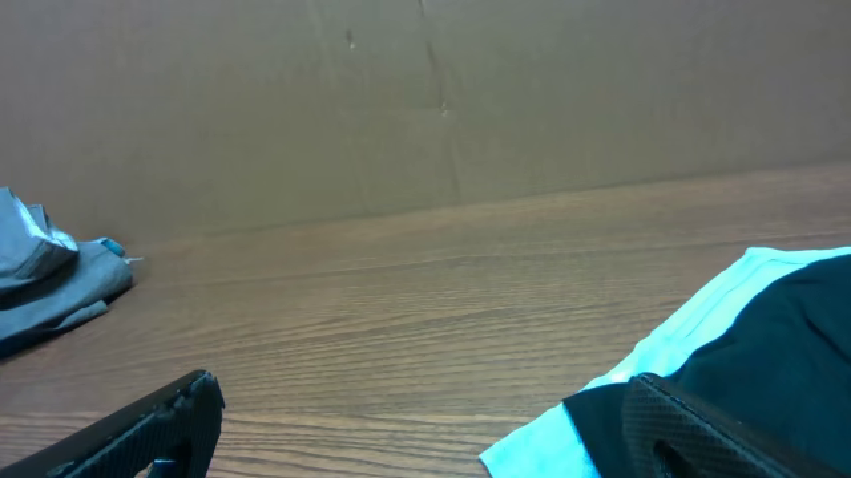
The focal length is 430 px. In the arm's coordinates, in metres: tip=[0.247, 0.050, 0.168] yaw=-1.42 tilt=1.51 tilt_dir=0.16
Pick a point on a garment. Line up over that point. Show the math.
Garment: at (541, 450)
Going straight down, the gripper lands: below the picture
Error right in the picture ≈ 0.040 m
Error up in the picture ≈ 0.107 m
Picture right, in the arm's axes = (cos(yaw), sin(yaw)) = (cos(-1.42), sin(-1.42)) = (0.150, -0.989)
Picture up, in the arm's axes = (-sin(yaw), cos(yaw)) = (0.989, 0.150)
Move = error right × picture right + error up × picture up = 0.040 × (0.150, -0.989) + 0.107 × (0.989, 0.150) = (0.112, -0.024) m
Goal = tip + move = (0.247, 0.050) + (0.112, -0.024) = (0.359, 0.026) m
Length of the move = √(0.112² + (-0.024)²) = 0.115 m
Lined up before moving (within 0.02 m)? 0.115 ≥ 0.02, so no
